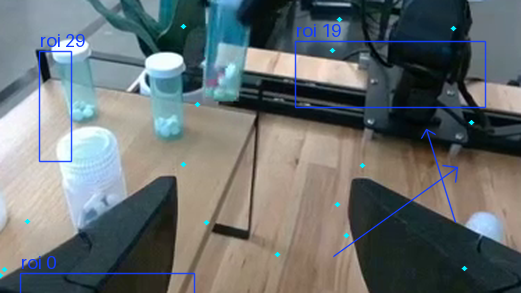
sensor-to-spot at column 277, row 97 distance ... 64.1 centimeters
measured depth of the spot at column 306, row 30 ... 255.7 centimeters
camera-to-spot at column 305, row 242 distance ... 45.9 centimeters
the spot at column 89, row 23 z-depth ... 283.6 centimeters
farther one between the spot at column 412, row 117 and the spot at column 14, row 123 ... The spot at column 412, row 117
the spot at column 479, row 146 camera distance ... 59.0 centimeters
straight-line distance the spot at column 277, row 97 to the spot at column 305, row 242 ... 24.7 centimeters
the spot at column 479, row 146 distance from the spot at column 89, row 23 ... 276.4 centimeters
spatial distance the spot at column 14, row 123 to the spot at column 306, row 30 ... 234.8 centimeters
